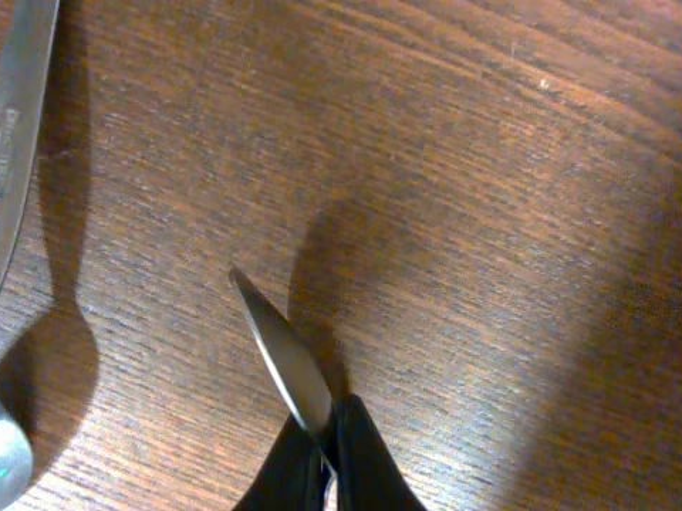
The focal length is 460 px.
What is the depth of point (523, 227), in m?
0.093
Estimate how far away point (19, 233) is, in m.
0.098
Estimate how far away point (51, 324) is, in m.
0.102
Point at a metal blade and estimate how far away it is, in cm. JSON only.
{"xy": [293, 366], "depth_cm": 9.2}
